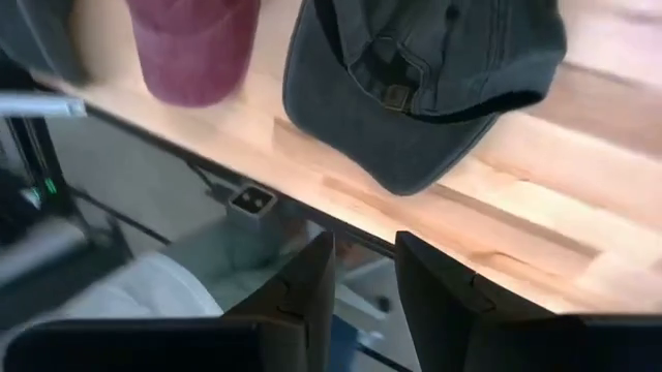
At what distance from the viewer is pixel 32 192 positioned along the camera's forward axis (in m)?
0.615

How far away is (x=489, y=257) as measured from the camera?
337mm

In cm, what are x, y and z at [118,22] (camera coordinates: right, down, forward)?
(-26.0, -19.4, 39.4)

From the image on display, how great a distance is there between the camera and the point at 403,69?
278mm

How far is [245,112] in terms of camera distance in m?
0.380

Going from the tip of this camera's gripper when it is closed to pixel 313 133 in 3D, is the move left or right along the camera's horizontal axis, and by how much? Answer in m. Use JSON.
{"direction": "left", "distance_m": 0.034}

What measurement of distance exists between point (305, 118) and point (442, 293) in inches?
10.78

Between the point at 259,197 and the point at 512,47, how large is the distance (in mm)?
294

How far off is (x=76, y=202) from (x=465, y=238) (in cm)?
72.5

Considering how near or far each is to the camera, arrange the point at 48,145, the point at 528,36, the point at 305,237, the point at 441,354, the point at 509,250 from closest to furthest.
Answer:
the point at 441,354 → the point at 528,36 → the point at 509,250 → the point at 305,237 → the point at 48,145

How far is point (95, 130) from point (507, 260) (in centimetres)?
60.0

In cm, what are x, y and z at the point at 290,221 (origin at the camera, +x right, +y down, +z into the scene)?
(-6.1, 4.6, 43.1)

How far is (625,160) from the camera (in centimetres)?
25.1

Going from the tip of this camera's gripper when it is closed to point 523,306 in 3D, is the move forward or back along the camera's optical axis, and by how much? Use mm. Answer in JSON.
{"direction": "back", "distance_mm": 48}

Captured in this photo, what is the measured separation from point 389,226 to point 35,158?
2.149 ft

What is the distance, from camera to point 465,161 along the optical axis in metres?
0.302

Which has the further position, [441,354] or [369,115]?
[369,115]

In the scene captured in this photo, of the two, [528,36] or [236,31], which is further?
[236,31]

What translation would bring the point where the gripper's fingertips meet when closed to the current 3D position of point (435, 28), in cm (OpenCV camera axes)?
(6.2, -13.5, 13.7)

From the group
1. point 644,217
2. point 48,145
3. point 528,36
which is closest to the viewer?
point 528,36

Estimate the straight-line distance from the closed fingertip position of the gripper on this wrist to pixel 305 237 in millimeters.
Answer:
335

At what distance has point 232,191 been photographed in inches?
16.38

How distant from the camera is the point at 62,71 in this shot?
39.2 cm

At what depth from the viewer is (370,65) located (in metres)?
0.287

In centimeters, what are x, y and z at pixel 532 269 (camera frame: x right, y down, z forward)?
(18.9, 8.1, 32.4)

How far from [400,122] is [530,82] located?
0.102m

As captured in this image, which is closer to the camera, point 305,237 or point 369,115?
point 369,115
